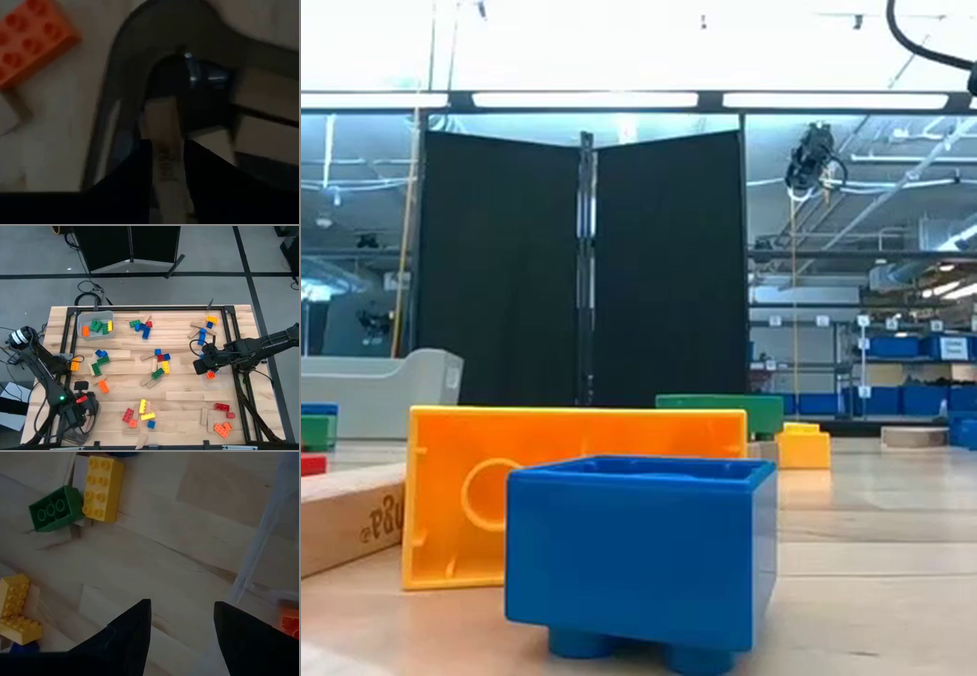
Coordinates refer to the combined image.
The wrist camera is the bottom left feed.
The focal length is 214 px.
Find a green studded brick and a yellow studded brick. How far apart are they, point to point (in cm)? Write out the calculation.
Green studded brick: at (55, 510), depth ≈ 23.3 cm
Yellow studded brick: at (103, 488), depth ≈ 22.2 cm
Difference in the image plane ≈ 6.0 cm
Depth difference = 23.3 − 22.2 = 1.1 cm
Straight-line distance = √(difference in the image plane² + depth difference²) = √(6.0² + 1.1²) = 6.1 cm
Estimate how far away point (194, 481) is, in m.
0.20
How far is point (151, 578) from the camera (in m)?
0.24
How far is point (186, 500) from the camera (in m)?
0.21
